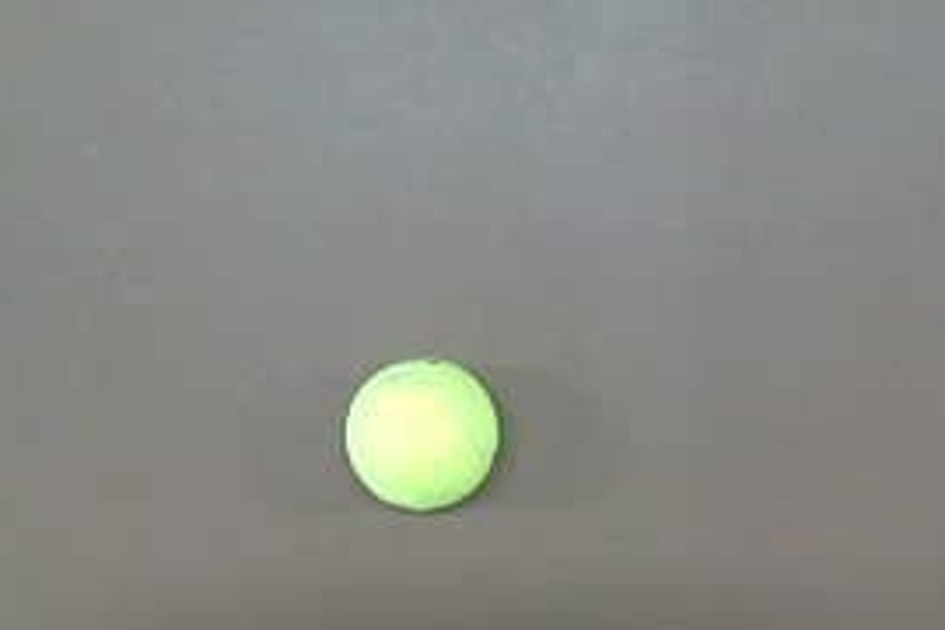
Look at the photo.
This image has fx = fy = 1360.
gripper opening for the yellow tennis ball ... 64 millimeters
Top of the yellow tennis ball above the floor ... 54 millimeters
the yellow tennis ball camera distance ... 569 millimeters
